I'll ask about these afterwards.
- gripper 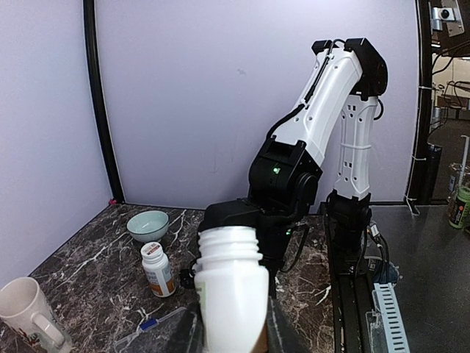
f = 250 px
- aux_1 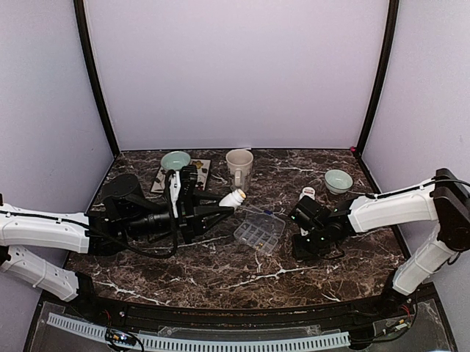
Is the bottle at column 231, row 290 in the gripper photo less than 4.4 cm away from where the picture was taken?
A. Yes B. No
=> B
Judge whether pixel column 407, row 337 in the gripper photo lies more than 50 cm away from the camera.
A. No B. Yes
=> A
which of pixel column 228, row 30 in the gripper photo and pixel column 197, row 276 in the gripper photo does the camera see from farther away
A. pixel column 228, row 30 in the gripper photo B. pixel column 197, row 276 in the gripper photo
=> A
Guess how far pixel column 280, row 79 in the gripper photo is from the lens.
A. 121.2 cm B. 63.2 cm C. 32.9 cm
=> B
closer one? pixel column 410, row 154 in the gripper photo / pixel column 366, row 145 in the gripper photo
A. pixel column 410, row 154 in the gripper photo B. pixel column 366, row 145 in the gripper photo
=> B
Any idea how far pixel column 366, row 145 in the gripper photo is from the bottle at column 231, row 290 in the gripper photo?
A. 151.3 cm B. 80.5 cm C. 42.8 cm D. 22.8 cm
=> C
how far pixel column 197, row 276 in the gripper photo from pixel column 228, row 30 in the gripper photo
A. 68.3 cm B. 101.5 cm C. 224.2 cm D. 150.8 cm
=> A
